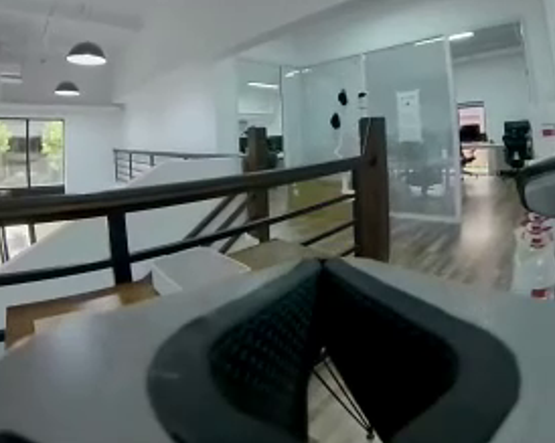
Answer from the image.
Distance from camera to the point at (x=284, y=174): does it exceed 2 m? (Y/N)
N
